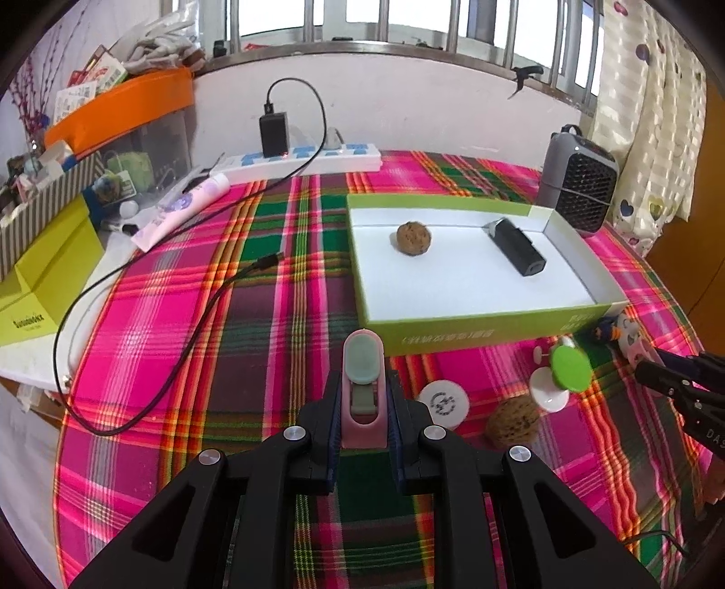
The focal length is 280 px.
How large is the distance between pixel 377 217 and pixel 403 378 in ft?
0.518

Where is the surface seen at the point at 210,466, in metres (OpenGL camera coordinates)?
(-0.041, -0.043, -0.059)

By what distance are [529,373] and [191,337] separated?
0.770 feet

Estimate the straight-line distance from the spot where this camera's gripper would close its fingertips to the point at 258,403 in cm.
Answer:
6.3

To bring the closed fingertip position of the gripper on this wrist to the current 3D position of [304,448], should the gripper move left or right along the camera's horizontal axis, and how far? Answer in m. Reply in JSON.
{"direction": "left", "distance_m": 0.017}

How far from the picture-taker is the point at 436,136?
488mm

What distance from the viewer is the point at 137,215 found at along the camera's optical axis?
0.313 metres

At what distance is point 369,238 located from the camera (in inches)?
9.67

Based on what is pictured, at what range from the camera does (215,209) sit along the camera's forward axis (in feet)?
0.973

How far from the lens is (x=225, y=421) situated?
0.444 ft

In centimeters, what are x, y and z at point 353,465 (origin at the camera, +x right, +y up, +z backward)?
(-0.5, -7.9, -12.5)

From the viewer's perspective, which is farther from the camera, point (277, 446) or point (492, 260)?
point (492, 260)

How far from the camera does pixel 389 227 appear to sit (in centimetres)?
25.8

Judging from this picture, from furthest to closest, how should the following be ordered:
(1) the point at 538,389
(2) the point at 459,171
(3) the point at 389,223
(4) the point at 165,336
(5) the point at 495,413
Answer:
(2) the point at 459,171 > (3) the point at 389,223 > (4) the point at 165,336 > (1) the point at 538,389 > (5) the point at 495,413

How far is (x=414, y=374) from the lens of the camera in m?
0.160

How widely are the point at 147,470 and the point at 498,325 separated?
0.230m

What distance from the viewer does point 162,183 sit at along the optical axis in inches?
13.47

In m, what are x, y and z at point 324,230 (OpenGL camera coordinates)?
(-0.036, 0.074, -0.257)

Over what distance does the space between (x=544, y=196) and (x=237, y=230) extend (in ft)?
1.166

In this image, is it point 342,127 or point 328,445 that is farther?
point 342,127

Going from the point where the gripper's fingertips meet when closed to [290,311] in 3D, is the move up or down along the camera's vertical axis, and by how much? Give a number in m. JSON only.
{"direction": "up", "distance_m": 0.033}

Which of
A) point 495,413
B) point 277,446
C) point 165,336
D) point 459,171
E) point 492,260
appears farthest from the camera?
point 459,171

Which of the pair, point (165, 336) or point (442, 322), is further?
point (165, 336)

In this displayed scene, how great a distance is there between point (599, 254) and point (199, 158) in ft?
2.366

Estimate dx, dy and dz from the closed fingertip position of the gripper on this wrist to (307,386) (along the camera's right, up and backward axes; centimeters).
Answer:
(-3.1, -1.0, -2.3)

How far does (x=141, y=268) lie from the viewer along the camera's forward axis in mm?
219

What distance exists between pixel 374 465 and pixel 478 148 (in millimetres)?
629
